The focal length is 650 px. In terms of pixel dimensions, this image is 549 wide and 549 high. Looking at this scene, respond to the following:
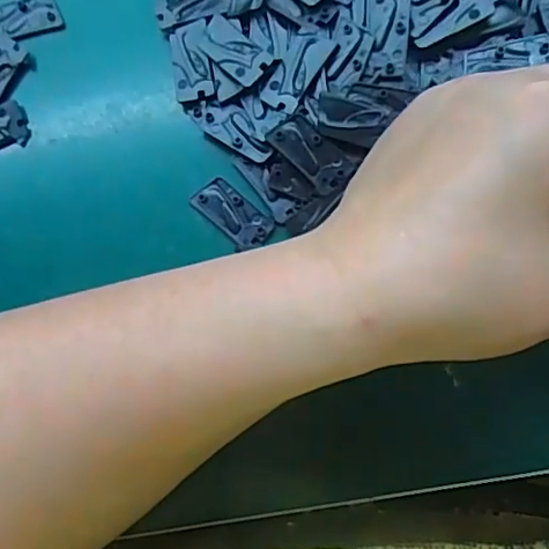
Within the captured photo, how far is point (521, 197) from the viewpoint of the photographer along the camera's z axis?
7.03 inches

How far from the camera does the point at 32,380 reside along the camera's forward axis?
19.3 cm

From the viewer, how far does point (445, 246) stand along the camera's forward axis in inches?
7.17

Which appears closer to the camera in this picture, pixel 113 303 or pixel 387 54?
pixel 113 303

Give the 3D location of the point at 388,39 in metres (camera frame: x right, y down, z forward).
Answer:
(0.045, -0.093, 0.259)

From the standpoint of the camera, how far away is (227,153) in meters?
0.268

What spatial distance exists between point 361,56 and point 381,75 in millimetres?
11

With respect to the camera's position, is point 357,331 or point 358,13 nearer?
point 357,331

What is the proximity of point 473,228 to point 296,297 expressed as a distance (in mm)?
53

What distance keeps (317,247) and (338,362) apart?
3.6cm

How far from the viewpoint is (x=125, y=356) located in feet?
0.631

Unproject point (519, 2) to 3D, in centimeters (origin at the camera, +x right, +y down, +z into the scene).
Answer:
(9.7, -10.8, 26.2)

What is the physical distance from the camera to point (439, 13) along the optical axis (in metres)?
0.259

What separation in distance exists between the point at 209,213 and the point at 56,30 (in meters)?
0.107

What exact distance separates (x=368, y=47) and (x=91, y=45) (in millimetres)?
118

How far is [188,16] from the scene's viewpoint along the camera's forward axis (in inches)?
10.76

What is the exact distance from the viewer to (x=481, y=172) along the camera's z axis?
182mm

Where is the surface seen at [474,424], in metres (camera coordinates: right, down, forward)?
(0.082, 0.062, 0.271)

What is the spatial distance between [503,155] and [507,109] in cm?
1.6

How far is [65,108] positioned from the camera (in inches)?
10.98

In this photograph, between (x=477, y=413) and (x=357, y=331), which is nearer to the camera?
(x=357, y=331)
